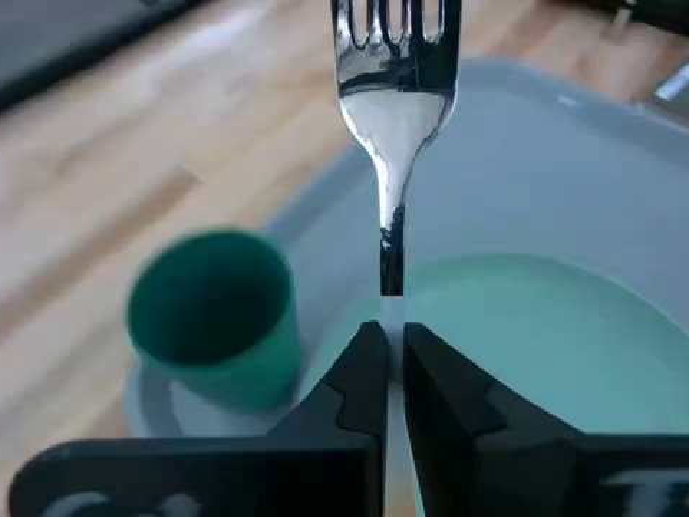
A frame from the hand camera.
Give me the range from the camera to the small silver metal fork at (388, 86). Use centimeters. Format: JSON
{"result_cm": 9.7}
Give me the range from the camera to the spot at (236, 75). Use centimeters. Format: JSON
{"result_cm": 49.2}
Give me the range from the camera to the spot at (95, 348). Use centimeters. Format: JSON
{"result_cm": 31.8}
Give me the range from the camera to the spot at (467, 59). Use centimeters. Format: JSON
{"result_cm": 47.0}
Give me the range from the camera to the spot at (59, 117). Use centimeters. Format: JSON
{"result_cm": 46.0}
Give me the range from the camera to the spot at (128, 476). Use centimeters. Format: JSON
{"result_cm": 3.6}
